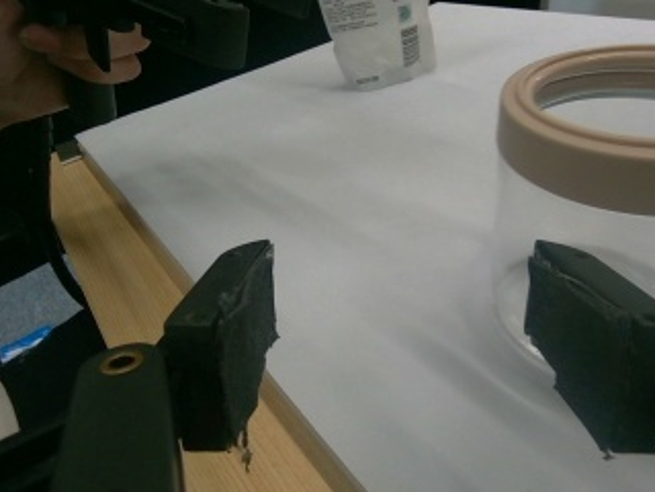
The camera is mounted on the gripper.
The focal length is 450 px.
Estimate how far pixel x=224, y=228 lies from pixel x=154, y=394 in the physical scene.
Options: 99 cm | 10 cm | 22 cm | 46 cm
22 cm
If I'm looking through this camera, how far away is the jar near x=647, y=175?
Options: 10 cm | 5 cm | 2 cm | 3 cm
10 cm
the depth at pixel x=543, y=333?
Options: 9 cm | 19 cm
9 cm
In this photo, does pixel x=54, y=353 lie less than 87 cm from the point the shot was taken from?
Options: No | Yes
Yes
